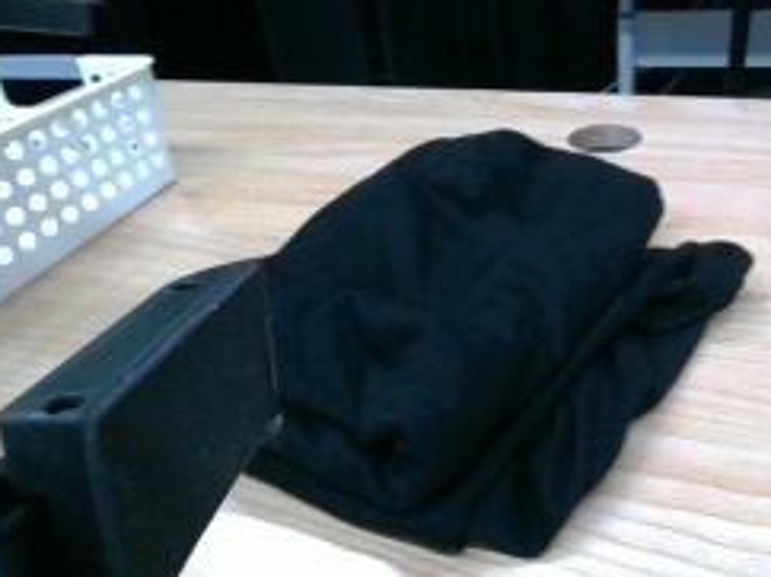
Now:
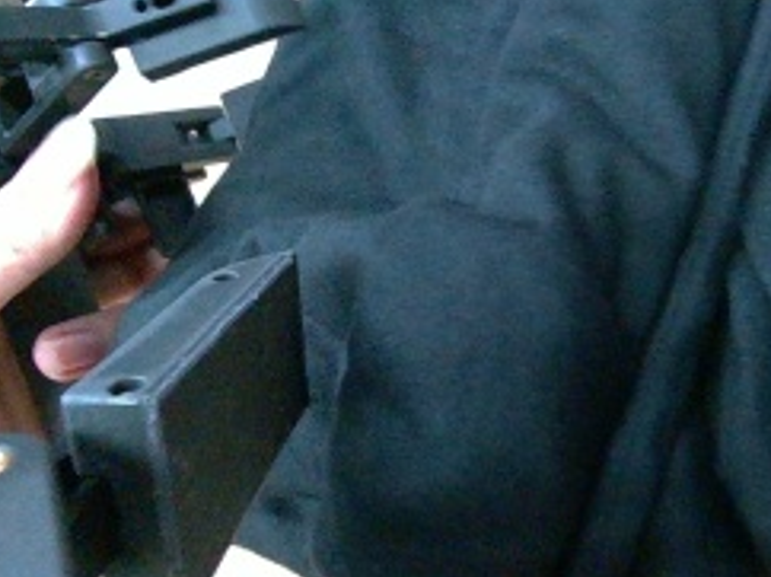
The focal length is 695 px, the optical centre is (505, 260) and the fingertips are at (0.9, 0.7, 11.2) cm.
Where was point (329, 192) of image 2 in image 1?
[361, 285]
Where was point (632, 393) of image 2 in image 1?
[509, 429]
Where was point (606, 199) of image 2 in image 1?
[530, 350]
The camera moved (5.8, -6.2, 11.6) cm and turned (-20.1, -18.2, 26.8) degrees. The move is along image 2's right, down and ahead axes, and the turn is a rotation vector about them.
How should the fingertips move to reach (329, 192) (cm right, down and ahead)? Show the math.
Match in image 1: (361, 285)
Lens distortion: small
With the camera's turn undone = (361, 285) rotated by (20.1, 18.2, -26.8) degrees = (546, 55)
Shift in x = 546 - 329 = 217 px
Pixels from centre = 546 - 505 = 41 px
Depth = (focal length · move right - pixels from centre · move ahead) / shift = (695 · 5.8 - 41 · 11.6) / 217 = (4031 - 475.6) / 217 = 3555.4 / 217 = 16.4 cm
Right of the camera = (x - centre x) · depth / focal length = (329 - 505) · 16.4 / 695 = -4.2 cm
Down from the camera = (y - centre y) · depth / focal length = (192 - 260) · 16.4 / 695 = -1.6 cm
Offset = (right, down, depth) - fingertips = (-4.2, -1.6, 16.4) - (0.9, 0.7, 11.2) = (-5.1, -2.3, 5.2) cm
Between the fingers? no
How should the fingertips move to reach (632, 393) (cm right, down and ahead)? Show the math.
Match in image 1: (509, 429)
Lens distortion: small
With the camera's turn undone = (509, 429) rotated by (20.1, 18.2, -26.8) degrees = (753, 117)
Shift in y = 117 - 393 = -276 px
Pixels from centre = 117 - 260 = -143 px
Depth = (focal length · move down - pixels from centre · move ahead) / shift = (695 · (-6.2) - (-143) · 11.6) / (-276) = (-4309 - (-1658.8)) / (-276) = -2650.2 / (-276) = 9.6 cm
Right of the camera = (x - centre x) · depth / focal length = (632 - 505) · 9.6 / 695 = 1.8 cm
Down from the camera = (y - centre y) · depth / focal length = (393 - 260) · 9.6 / 695 = 1.8 cm
Offset = (right, down, depth) - fingertips = (1.8, 1.8, 9.6) - (0.9, 0.7, 11.2) = (0.9, 1.1, -1.6) cm
Between the fingers? yes
